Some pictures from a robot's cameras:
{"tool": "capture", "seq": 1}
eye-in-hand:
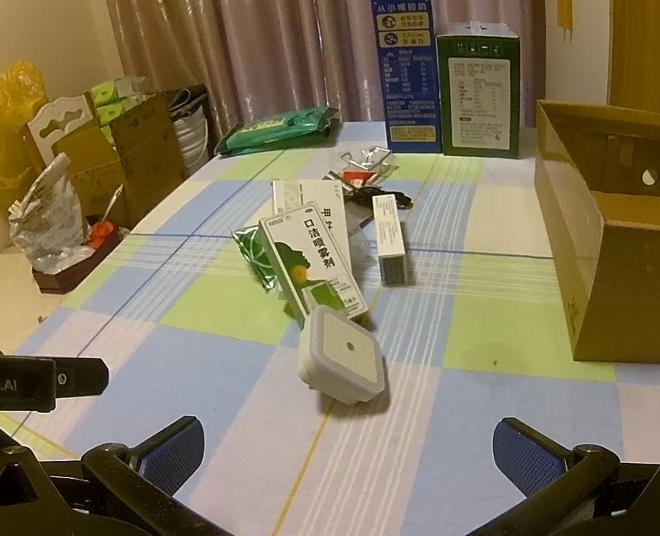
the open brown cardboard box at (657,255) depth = 24.6 centimetres
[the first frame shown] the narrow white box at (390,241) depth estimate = 44.3 centimetres
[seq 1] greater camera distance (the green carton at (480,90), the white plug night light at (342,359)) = the green carton
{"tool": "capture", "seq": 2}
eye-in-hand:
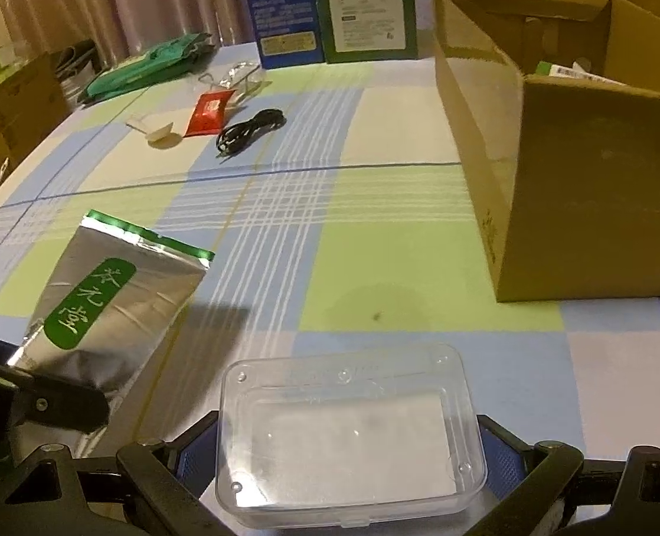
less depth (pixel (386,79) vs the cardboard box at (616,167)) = the cardboard box at (616,167)
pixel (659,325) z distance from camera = 20.5 centimetres
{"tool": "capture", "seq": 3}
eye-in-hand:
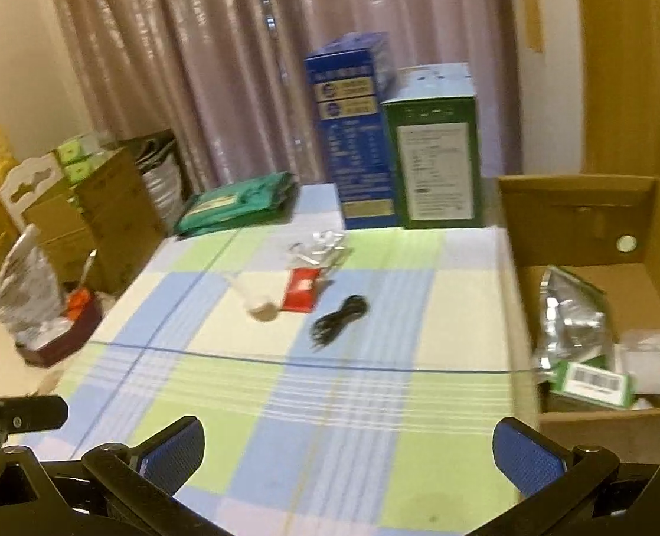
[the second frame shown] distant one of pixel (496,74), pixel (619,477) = pixel (496,74)
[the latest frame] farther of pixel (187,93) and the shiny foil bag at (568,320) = pixel (187,93)
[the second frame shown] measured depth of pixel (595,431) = 17.0 centimetres
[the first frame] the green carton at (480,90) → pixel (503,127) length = 7.0 centimetres
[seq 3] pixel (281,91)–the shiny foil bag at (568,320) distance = 144.4 centimetres
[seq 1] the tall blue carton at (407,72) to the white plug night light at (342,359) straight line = 51.6 centimetres
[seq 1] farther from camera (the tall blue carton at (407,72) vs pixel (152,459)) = the tall blue carton at (407,72)
